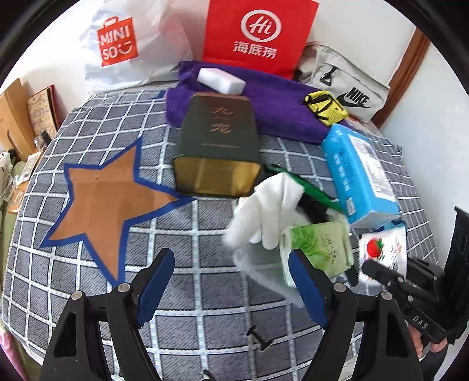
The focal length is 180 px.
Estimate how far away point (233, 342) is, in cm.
12.7
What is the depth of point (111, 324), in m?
0.045
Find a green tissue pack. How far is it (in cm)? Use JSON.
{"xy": [317, 249], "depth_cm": 14.1}
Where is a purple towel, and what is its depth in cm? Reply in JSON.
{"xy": [264, 100], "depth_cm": 32.1}
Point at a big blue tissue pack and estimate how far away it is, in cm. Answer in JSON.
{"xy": [358, 173], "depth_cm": 19.1}
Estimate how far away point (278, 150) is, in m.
0.254
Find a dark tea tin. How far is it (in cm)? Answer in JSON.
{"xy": [217, 146], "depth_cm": 15.0}
